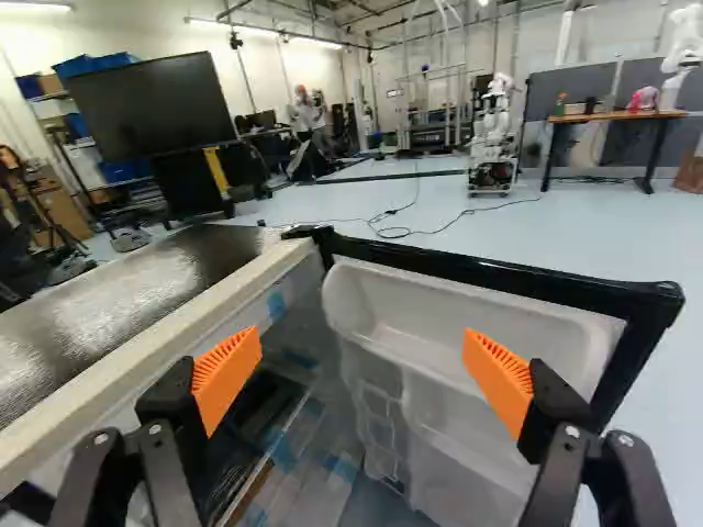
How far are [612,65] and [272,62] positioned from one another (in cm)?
663.2

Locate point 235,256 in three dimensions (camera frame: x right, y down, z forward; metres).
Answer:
(-0.220, -0.032, 0.454)

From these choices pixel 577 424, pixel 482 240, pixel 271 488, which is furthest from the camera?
pixel 482 240

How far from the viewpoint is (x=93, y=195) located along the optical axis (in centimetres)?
349.5

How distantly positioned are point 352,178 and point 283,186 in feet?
4.57

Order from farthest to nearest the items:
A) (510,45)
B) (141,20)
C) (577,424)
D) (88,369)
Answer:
1. (510,45)
2. (141,20)
3. (88,369)
4. (577,424)

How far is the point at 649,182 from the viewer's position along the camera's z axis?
258.7cm

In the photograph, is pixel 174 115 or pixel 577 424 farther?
pixel 174 115

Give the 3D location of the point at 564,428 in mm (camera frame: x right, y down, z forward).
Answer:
(81, 62, 103)

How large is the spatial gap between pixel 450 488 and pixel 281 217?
3.45 m

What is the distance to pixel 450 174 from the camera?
14.049 ft

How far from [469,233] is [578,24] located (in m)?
3.14

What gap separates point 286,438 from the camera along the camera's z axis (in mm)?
634

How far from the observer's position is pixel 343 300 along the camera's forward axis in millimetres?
468

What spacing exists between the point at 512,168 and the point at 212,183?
388.2 cm

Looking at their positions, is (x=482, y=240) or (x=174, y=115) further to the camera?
(x=174, y=115)

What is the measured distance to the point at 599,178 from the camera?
3035mm

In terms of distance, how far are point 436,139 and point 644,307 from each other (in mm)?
6598

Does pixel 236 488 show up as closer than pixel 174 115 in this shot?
Yes

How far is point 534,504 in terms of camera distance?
0.08 metres

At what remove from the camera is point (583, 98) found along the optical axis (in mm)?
2703

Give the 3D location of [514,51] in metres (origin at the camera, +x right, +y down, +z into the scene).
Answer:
(3.535, -5.216, 5.960)

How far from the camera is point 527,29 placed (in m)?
5.68
